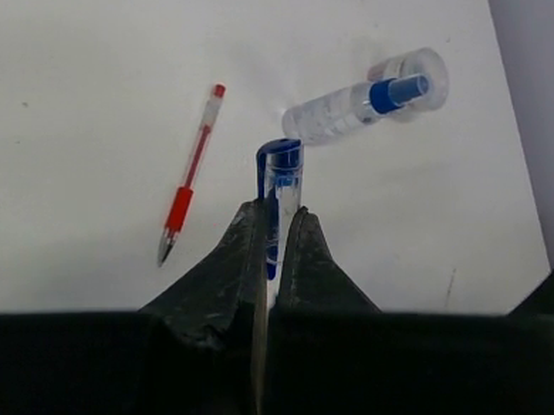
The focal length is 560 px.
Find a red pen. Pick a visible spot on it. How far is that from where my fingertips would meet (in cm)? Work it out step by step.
Where the fingertips would meet: pixel (281, 222), depth ≈ 14.9 cm
Red pen: pixel (191, 176), depth ≈ 38.1 cm
Forward = object depth - fingertip depth = 38.1 - 14.9 = 23.2 cm
Right of the fingertips ≈ -7.1 cm
Down from the fingertips ≈ -0.5 cm
Distance = √(forward² + right² + down²) = √(23.2² + (-7.1)² + (-0.5)²) = 24.3 cm
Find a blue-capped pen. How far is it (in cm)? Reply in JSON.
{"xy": [279, 162], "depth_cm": 13.7}
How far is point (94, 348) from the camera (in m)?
0.033
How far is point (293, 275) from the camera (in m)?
0.097
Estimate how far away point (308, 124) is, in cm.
43.2
